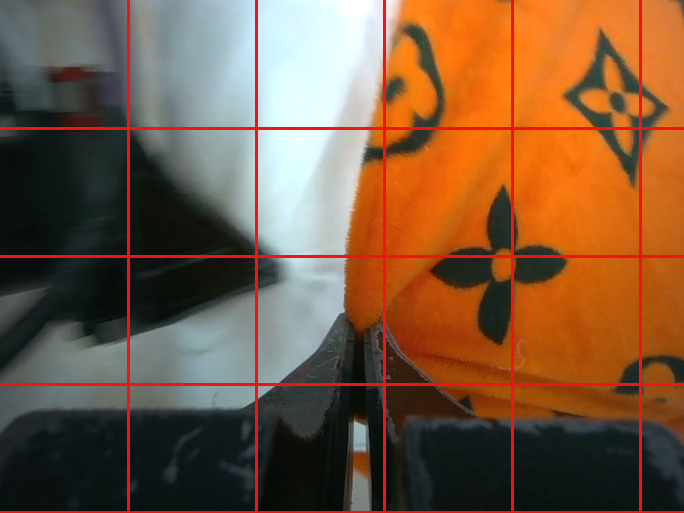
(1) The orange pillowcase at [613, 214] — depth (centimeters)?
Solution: 22.7 centimetres.
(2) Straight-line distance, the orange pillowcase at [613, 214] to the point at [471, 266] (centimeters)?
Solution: 8.2 centimetres.
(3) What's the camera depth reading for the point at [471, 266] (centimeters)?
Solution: 21.9 centimetres.
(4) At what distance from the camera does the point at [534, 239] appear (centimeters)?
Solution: 22.4 centimetres.
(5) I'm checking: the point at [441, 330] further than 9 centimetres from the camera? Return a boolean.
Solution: True
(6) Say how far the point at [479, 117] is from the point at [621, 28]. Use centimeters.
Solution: 10.6 centimetres.
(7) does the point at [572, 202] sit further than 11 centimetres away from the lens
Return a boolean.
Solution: True
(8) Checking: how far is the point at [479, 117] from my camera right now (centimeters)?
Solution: 21.6 centimetres.
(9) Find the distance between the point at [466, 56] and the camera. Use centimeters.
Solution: 21.6 centimetres.
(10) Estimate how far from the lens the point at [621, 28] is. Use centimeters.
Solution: 23.9 centimetres.
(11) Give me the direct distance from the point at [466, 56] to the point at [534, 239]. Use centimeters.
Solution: 9.5 centimetres.
